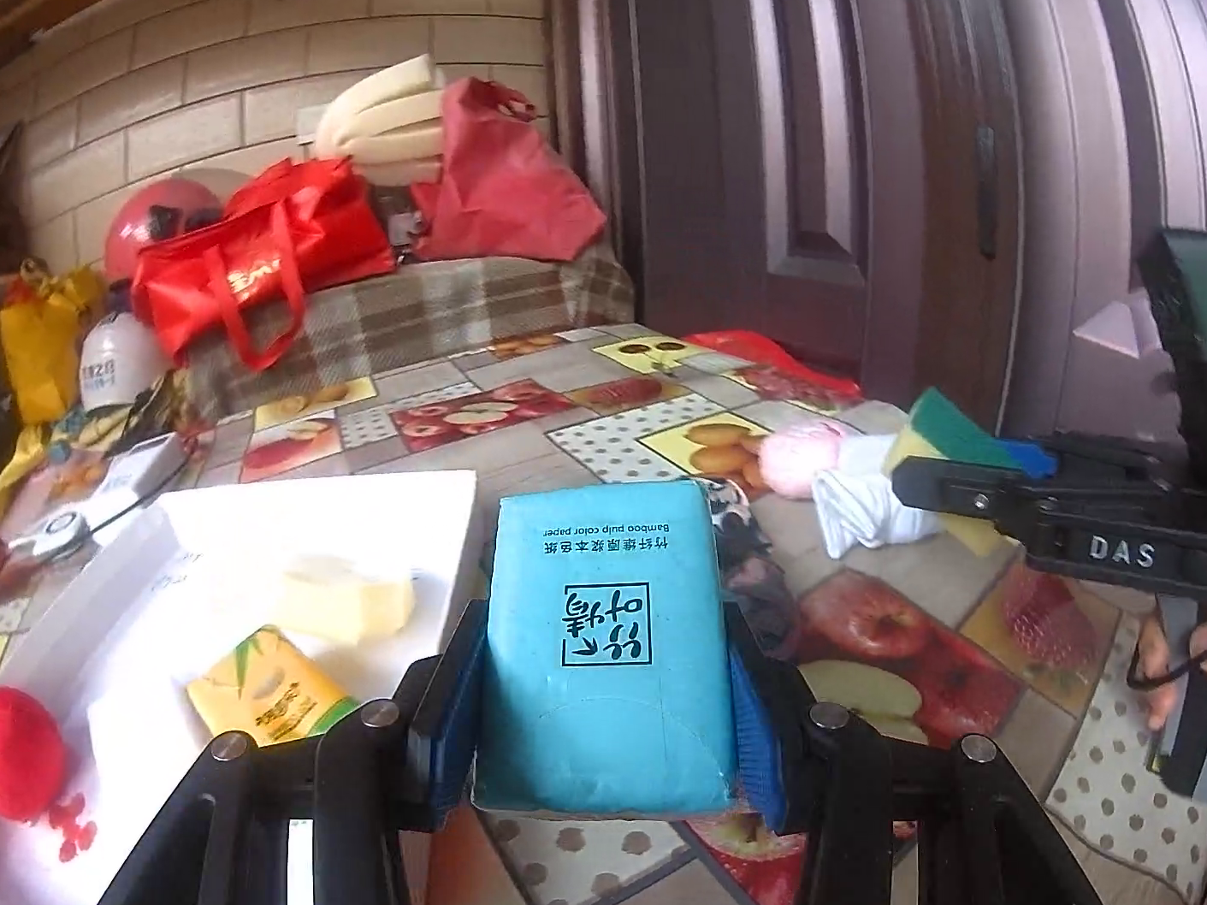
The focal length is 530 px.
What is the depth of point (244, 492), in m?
0.282
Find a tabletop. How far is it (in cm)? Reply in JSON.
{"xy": [906, 700], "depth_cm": 17.6}
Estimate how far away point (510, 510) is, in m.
0.118
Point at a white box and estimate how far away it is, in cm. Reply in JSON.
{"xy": [308, 520], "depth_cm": 28.9}
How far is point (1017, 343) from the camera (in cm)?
40.5
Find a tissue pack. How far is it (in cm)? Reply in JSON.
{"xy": [607, 649], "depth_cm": 9.7}
